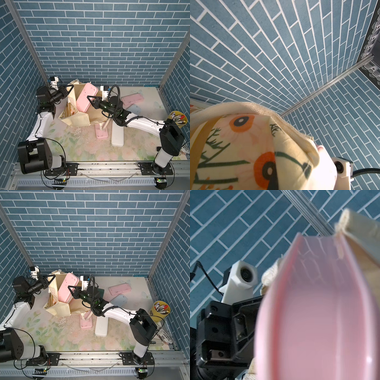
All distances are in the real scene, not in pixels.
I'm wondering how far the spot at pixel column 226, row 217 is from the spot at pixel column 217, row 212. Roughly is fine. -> Around 1 in
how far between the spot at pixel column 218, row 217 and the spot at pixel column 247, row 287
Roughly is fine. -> Around 17 in
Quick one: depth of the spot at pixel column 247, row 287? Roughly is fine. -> Around 9 in
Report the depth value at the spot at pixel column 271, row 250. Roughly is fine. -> Around 24 in
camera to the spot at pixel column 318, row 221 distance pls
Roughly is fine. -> Around 25 in
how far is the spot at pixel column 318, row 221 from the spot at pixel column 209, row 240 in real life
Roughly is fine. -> Around 14 in
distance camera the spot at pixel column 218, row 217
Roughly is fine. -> Around 23 in
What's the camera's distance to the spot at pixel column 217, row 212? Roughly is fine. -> Around 23 in
